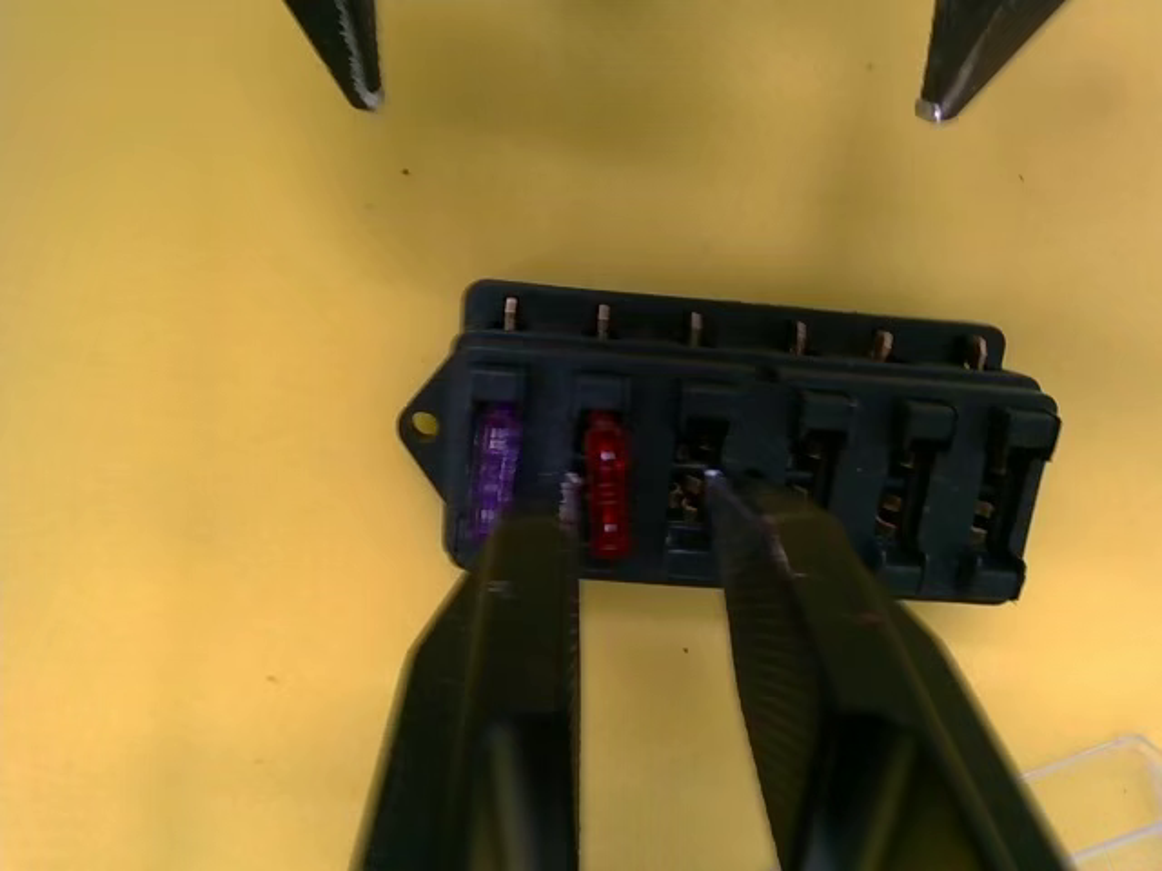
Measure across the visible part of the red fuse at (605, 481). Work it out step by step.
Physical size ~ 2.1 cm
Edge pixels: (604, 412), (608, 557)
Size in the image = sqrt((608 - 604)**2 + (557 - 412)**2) = 145 px
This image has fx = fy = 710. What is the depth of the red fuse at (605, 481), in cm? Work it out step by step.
Depth = focal length * physical size / size in the image = 710 * 2.1 / 145 = 10.3 cm
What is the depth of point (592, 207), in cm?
11.7
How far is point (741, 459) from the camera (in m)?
0.102
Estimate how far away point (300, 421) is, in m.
0.116
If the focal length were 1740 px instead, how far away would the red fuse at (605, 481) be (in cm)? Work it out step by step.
Depth = focal length * physical size / size in the image = 1740 * 2.1 / 145 = 25.2 cm
